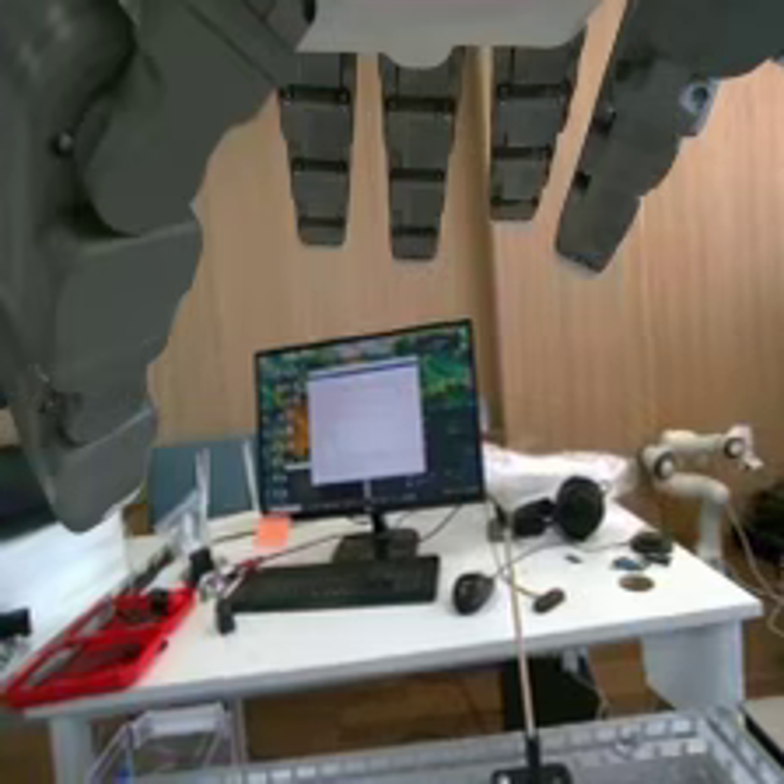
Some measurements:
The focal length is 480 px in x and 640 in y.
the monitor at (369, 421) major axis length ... 20.3 in
